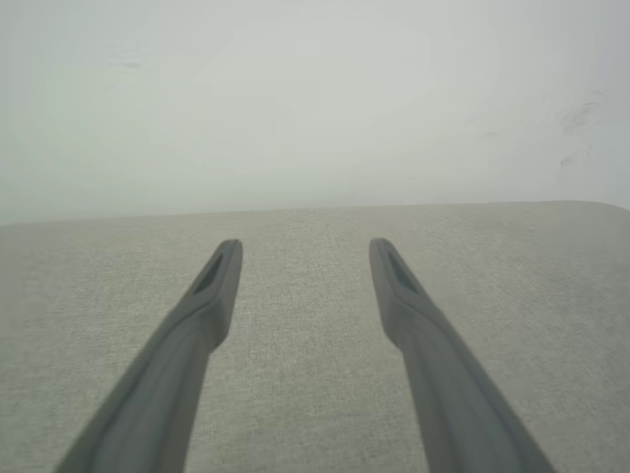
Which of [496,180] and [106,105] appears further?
[496,180]

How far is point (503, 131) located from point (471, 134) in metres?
0.073

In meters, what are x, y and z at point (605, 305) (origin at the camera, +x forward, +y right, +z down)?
(0.296, 0.273, 0.065)

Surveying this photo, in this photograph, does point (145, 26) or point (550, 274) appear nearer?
point (550, 274)

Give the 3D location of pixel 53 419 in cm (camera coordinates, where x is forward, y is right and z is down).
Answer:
(18.7, -15.3, 10.7)

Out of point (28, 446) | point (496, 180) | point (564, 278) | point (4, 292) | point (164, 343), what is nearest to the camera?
point (164, 343)

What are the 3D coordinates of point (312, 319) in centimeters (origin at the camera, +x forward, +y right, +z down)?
(26.1, -0.2, 6.6)

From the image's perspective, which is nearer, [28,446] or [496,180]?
[28,446]

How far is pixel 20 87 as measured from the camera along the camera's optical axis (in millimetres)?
443

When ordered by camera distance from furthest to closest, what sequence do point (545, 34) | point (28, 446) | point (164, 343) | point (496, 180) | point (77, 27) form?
point (496, 180)
point (545, 34)
point (77, 27)
point (28, 446)
point (164, 343)

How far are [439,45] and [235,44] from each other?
332 millimetres

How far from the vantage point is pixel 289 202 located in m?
0.624

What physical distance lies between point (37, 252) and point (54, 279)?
6.5 cm

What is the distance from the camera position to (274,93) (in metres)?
0.514

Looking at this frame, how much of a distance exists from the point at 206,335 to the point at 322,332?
0.184 metres

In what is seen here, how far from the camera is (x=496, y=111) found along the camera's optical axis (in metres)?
0.607

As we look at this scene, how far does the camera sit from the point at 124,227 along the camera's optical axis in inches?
14.96

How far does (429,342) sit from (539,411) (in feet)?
0.676

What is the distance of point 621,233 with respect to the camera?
433 mm

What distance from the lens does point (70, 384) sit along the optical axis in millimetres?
206

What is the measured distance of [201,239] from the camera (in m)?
0.359

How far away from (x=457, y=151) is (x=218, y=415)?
62.3 cm

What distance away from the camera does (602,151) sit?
0.712 m
